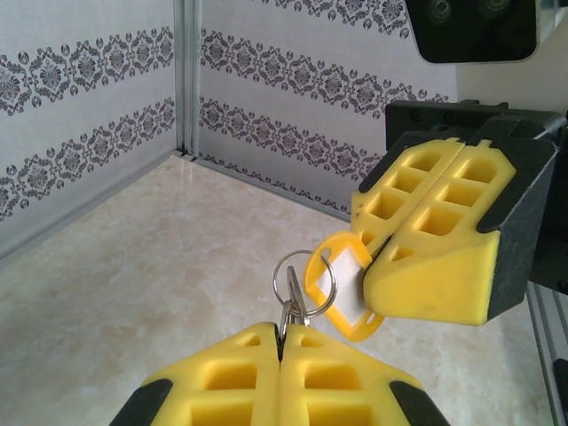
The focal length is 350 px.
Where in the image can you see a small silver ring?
[306, 276]

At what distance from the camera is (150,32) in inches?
23.55

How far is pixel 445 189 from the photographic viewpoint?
11.1cm

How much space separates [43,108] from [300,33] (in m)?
0.414

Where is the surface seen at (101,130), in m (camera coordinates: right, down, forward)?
(-0.295, -0.144, 0.580)

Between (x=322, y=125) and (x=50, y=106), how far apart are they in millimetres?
443

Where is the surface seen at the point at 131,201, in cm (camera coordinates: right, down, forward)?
(-25.2, -2.4, 60.0)

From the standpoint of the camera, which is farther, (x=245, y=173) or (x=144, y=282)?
(x=245, y=173)

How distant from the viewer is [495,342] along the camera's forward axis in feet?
1.608

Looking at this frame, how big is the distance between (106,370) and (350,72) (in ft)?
1.842

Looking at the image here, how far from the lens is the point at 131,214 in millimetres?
576

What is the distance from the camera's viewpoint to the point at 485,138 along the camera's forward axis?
118 millimetres

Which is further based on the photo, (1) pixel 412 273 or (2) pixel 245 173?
(2) pixel 245 173

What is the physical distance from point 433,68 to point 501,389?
0.463m

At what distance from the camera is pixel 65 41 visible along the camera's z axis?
467 millimetres

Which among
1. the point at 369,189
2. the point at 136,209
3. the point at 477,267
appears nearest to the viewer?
the point at 477,267

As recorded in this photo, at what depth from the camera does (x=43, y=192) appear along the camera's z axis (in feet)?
1.695

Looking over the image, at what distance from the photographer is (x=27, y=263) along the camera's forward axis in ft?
1.537
